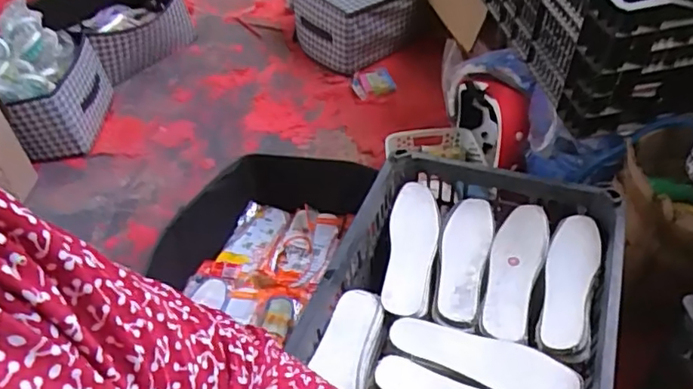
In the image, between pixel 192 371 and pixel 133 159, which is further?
pixel 133 159

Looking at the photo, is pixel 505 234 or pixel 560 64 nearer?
pixel 505 234

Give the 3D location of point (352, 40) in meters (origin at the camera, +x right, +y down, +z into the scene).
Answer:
(0.018, -0.443, 1.670)

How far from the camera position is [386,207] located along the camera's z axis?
91.8cm

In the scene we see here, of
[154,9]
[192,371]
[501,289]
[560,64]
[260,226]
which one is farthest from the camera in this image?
[154,9]

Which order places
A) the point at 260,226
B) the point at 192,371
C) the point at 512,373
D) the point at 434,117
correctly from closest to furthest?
the point at 192,371, the point at 512,373, the point at 260,226, the point at 434,117

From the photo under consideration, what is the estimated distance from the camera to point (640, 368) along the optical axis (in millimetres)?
837

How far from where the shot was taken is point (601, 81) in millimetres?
816

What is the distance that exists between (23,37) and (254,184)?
2.949 ft

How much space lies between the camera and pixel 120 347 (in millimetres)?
236

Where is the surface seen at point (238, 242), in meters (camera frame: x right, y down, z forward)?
(-0.208, 0.092, 1.114)

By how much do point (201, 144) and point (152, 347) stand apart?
4.186 ft

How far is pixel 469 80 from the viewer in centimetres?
122.6

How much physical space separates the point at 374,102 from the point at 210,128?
0.436 meters

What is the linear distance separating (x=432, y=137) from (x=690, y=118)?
50.4cm

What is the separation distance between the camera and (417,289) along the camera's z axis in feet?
2.559

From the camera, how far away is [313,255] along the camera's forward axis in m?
1.074

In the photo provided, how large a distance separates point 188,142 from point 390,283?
898 millimetres

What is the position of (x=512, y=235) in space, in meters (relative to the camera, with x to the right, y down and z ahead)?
(0.241, 0.060, 0.845)

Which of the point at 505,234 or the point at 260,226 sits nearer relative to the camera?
the point at 505,234

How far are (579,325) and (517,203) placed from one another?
0.225 meters

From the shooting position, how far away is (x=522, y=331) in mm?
734

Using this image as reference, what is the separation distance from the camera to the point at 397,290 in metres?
0.778
